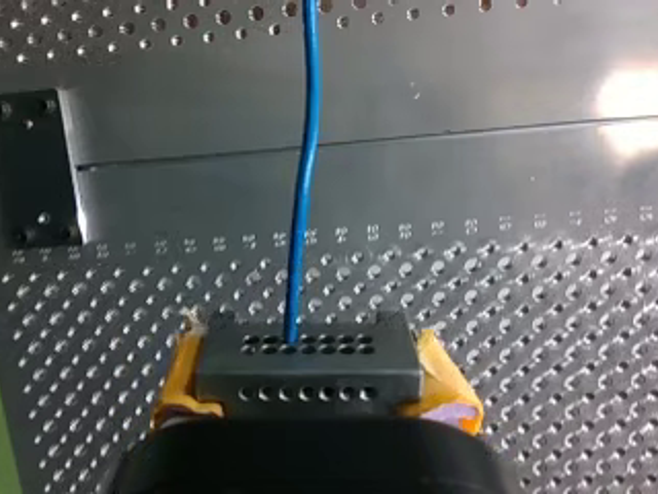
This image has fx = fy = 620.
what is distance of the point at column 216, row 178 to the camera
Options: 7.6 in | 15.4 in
15.4 in
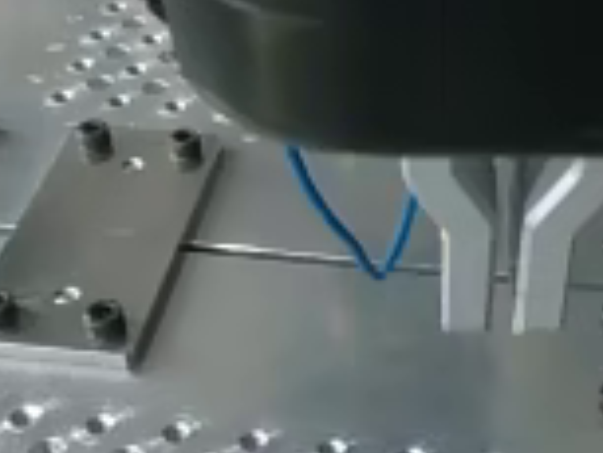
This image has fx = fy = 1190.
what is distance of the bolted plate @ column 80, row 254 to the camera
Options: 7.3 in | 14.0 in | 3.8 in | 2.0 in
14.0 in
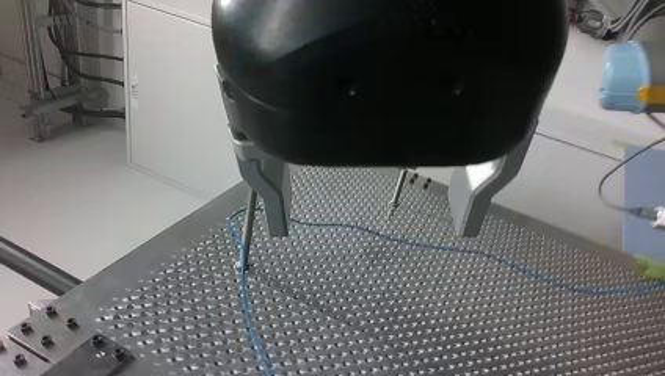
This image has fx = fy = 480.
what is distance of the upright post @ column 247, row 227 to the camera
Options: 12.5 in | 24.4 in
24.4 in
